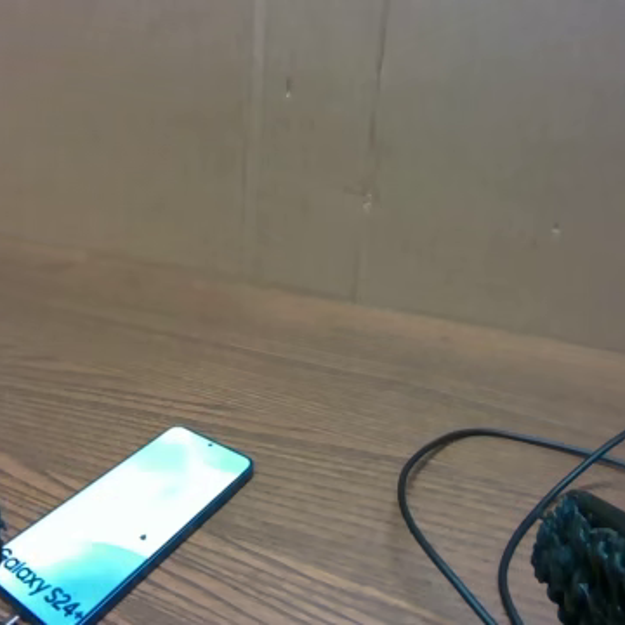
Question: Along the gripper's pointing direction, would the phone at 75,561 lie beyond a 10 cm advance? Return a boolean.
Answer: True

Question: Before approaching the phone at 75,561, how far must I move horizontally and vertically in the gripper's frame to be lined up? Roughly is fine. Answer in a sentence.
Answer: To line the gripper up with the phone at 75,561 in its own frame, it should move 11 cm left and 18 cm down.

